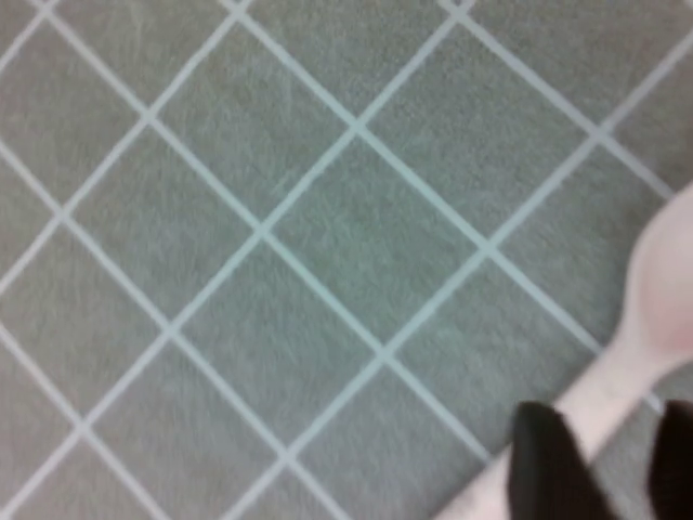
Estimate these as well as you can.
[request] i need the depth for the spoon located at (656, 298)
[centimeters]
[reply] 16.4 centimeters
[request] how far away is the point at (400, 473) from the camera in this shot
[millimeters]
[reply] 179 millimeters
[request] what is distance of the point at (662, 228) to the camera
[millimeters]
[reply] 169 millimeters
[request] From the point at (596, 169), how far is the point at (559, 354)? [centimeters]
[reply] 5.0 centimeters
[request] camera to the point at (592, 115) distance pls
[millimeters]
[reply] 176 millimeters
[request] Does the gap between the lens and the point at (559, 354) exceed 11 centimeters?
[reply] Yes
